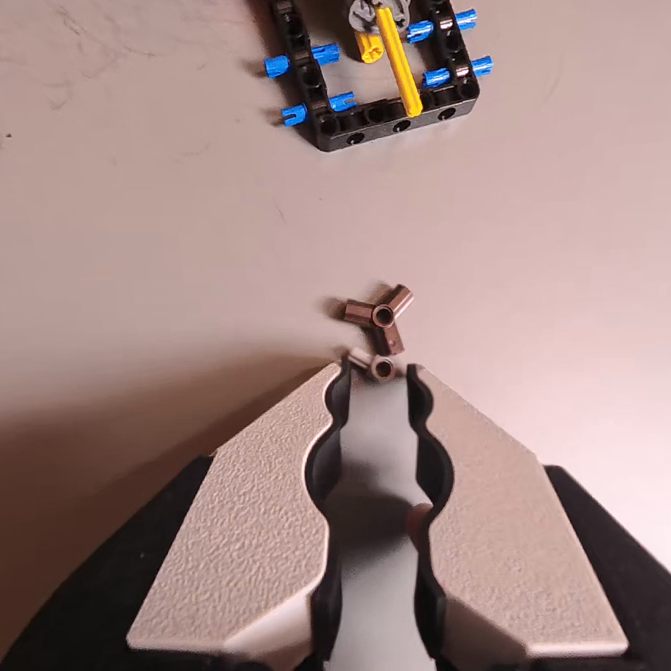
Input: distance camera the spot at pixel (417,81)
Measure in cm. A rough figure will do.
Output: ~18 centimeters
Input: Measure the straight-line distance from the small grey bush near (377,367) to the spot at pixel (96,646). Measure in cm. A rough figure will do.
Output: ~11 centimeters
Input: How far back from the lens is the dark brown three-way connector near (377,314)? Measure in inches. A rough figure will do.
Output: ~6 inches
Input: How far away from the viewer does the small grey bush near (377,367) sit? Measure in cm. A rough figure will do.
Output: ~16 centimeters
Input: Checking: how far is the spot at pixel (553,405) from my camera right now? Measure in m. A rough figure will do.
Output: ~0.16 meters
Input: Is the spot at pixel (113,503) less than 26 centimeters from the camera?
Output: yes
